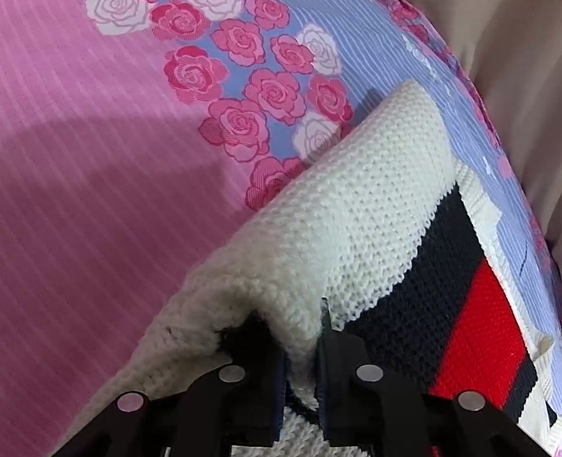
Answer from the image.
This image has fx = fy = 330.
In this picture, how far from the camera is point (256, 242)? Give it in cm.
11
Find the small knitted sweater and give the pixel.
(354, 219)
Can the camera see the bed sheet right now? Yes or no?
Yes
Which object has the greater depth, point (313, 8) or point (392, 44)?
point (392, 44)
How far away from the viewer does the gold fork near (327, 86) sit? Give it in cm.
Not in the image
